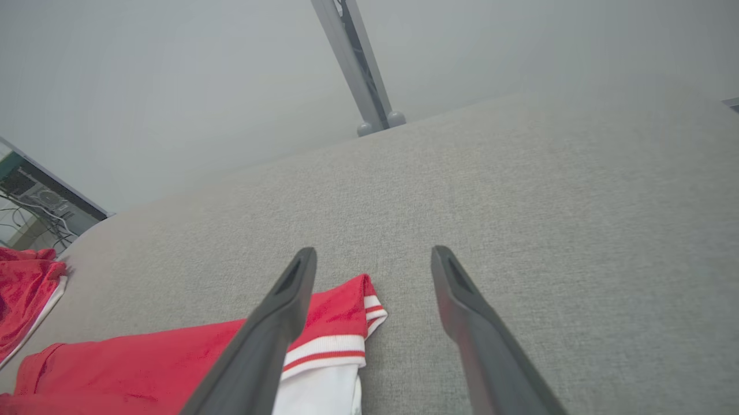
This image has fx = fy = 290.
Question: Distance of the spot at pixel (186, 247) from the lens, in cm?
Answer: approx. 34.7 centimetres

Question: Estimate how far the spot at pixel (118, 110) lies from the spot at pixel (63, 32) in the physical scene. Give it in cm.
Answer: approx. 17.1 centimetres

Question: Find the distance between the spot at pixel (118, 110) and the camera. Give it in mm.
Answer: approx. 656 millimetres

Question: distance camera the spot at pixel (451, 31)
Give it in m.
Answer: approx. 0.506 metres

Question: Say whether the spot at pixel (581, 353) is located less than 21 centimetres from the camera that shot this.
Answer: yes

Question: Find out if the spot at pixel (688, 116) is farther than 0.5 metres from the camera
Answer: no

